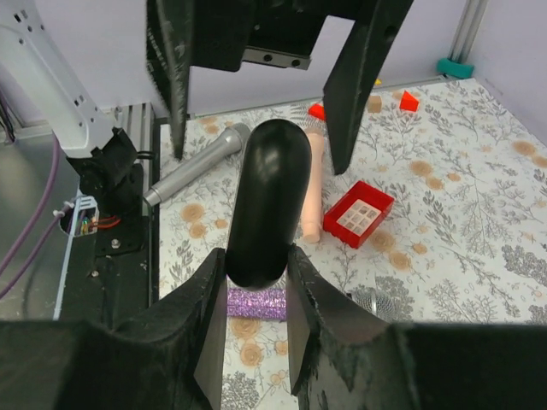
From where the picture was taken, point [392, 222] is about 23.1 in away.
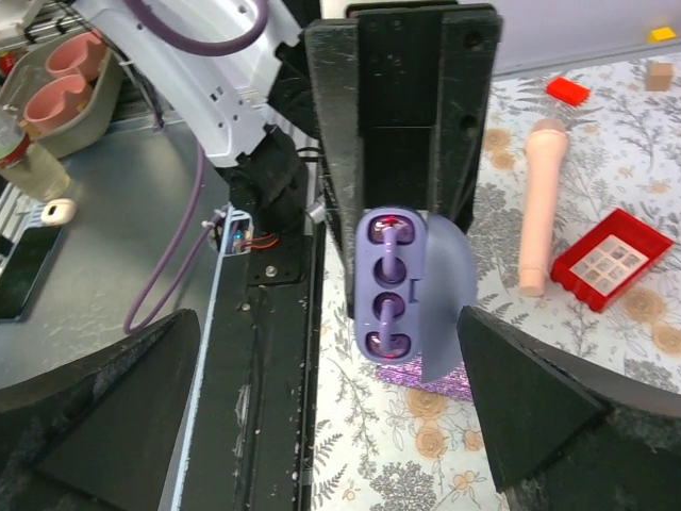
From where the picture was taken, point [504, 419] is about 4.4 in away.
